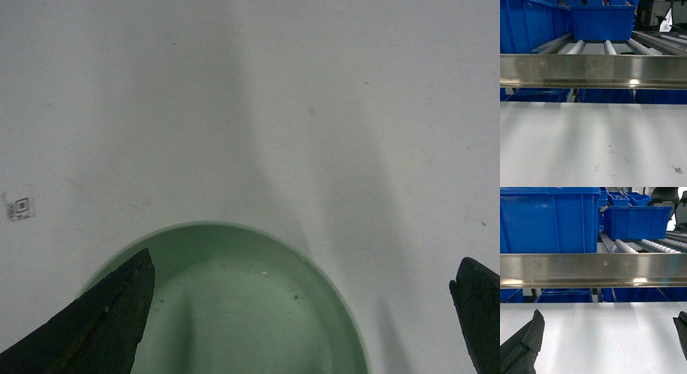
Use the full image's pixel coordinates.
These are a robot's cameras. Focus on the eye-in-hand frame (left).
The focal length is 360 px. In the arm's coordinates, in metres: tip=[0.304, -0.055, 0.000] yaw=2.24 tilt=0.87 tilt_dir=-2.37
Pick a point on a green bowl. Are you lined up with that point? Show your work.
Green bowl: at (247, 312)
Going straight down, the gripper lands at: (311, 284)
Gap right in the image ≈ -0.033 m
Gap up in the image ≈ -0.014 m
Image right, in the arm's axes = (cos(yaw), sin(yaw)) = (cos(2.24), sin(2.24)) = (-0.620, 0.784)
Image up, in the arm's axes = (-sin(yaw), cos(yaw)) = (-0.784, -0.620)
Move = gap right × image right + gap up × image up = -0.033 × (-0.620, 0.784) + (-0.014) × (-0.784, -0.620) = (0.031, -0.017) m
Goal = tip + move = (0.304, -0.055) + (0.031, -0.017) = (0.335, -0.072) m
Distance to move = √(0.031² + (-0.017)²) = 0.035 m
Lined up (within 0.02 m)? 0.035 ≥ 0.02, so no
